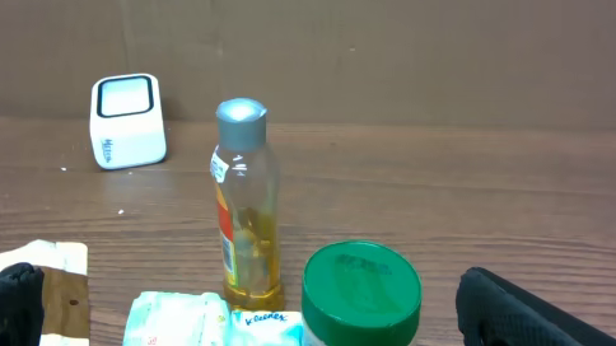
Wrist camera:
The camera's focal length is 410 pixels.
find the forward offset of the barcode @ 225,241 from the fingertips along the gripper's pointing direction
Round it. Spell it out.
Answer: Six inches.
Left/right offset of the barcode @ 225,241 with respect to the end effector? Round it. Spell it out.
Answer: One inch left.
Compute the distance along the gripper's forward axis from the finger tips to the pale green packet @ 177,326. Round it. Spell it out.
Answer: Five inches.
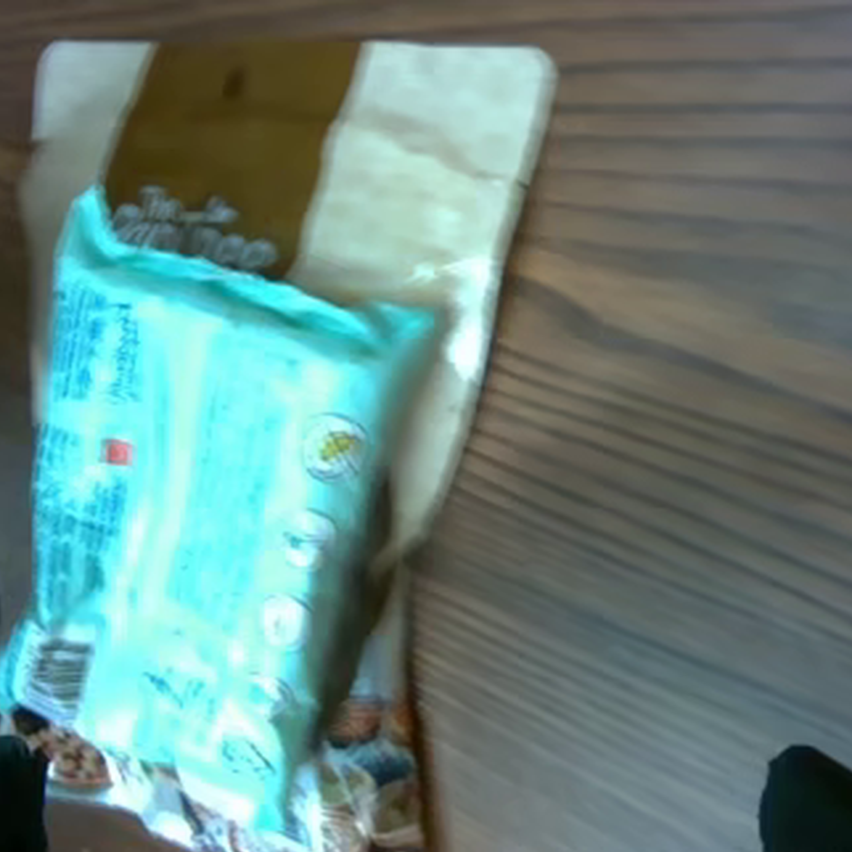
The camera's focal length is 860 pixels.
find the forward offset of the green packet @ 231,384 from the fingertips along the gripper's pointing direction
Round it. Spell it out.
Answer: Three inches.
